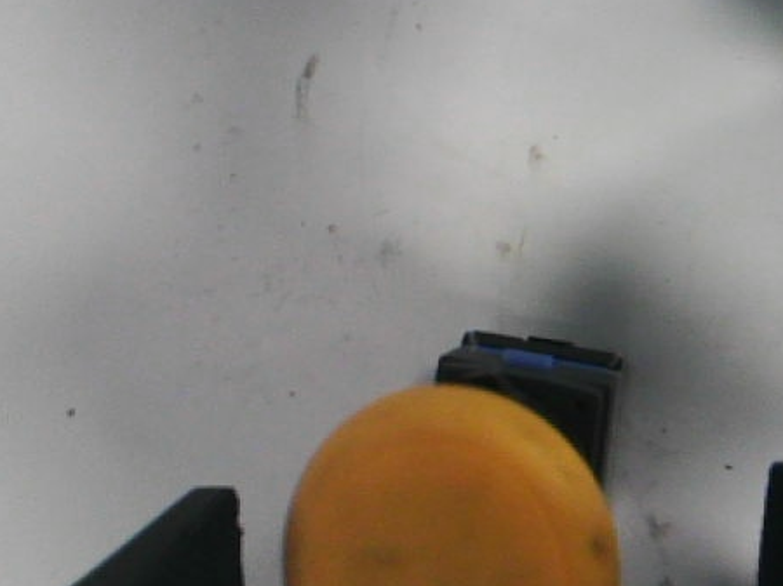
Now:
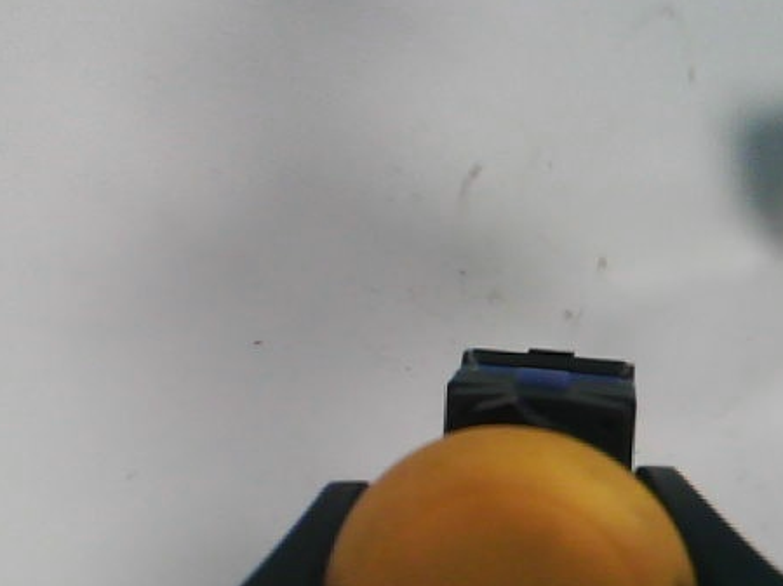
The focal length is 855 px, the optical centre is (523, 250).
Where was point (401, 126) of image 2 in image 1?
[181, 30]
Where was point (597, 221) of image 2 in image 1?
[511, 92]
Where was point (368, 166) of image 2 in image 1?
[151, 106]
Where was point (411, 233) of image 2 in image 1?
[243, 190]
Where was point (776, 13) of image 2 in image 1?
out of view
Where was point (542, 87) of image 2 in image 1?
out of view
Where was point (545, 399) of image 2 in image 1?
on the gripper
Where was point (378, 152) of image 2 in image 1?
[160, 80]
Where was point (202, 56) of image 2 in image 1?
out of view
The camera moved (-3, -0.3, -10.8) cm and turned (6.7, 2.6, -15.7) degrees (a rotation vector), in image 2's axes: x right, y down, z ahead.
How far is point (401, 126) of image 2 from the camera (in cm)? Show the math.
In image 1: (181, 30)
Lens distortion: small
With the camera's turn undone = (181, 30) rotated by (-6.7, -2.6, 15.7) degrees = (205, 42)
Disparity in x = 205 - 401 = -196 px
Pixels from centre = 205 - 523 = -318 px
Depth = (focal length * move right - pixels from centre * move ahead) / disparity = (855 * (-3) - (-318) * (-10.8)) / (-196) = (-2565 - 3434.4) / (-196) = -5999.4 / (-196) = 30.6 cm
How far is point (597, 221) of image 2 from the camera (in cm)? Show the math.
In image 1: (511, 92)
Lens distortion: small
With the camera's turn undone = (511, 92) rotated by (-6.7, -2.6, 15.7) degrees = (502, 190)
Disparity in x = 502 - 597 = -95 px
Pixels from centre = 502 - 523 = -21 px
Depth = (focal length * move right - pixels from centre * move ahead) / disparity = (855 * (-3) - (-21) * (-10.8)) / (-95) = (-2565 - 226.8) / (-95) = -2791.8 / (-95) = 29.4 cm
